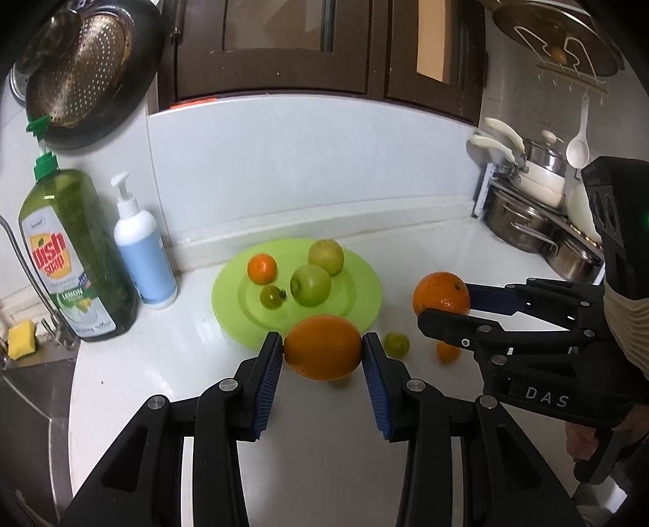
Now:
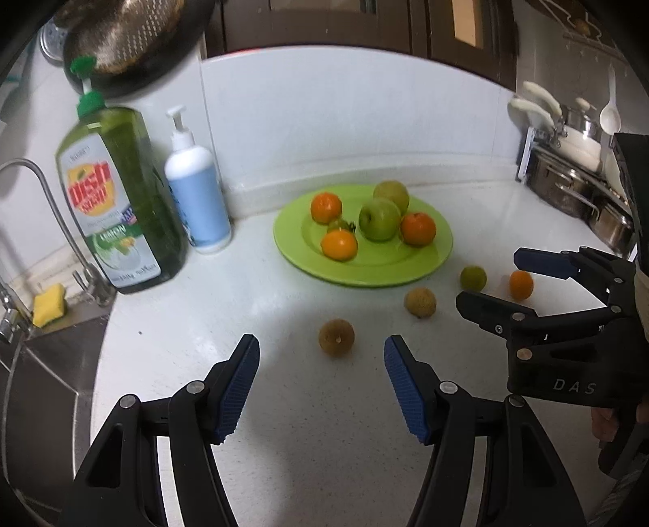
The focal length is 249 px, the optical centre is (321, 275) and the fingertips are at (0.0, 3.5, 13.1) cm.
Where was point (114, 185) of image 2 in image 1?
[70, 254]
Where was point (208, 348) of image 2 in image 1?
[170, 392]
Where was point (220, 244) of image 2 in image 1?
[167, 301]
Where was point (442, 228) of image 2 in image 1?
[374, 287]
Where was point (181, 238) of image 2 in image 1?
[133, 293]
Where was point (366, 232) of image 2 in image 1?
[297, 298]
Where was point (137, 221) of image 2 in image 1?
[91, 285]
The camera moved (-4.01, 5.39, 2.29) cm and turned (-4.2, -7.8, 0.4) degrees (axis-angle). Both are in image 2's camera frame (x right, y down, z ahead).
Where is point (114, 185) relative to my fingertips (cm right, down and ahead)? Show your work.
In image 1: (70, 254)
Lens distortion: too large to triangulate
Depth by eye ≈ 16.8 cm
Right of the camera ≈ -20.0 cm
Down from the camera ≈ -8.7 cm
Offset = (right, down, depth) − fingertips = (-20.0, -8.7, 16.8) − (0.0, 3.5, 13.1) = (-20.0, -12.2, 3.7) cm
If I closed now, would that point be between the fingertips? no
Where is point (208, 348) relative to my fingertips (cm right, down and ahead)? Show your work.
In image 1: (170, 392)
Lens distortion: too large to triangulate
Depth by eye ≈ 19.8 cm
Right of the camera ≈ -10.0 cm
Down from the camera ≈ 6.5 cm
Offset = (right, down, depth) − fingertips = (-10.0, 6.5, 19.8) − (0.0, 3.5, 13.1) = (-10.0, 3.0, 6.7) cm
If I closed now, would that point be between the fingertips? no
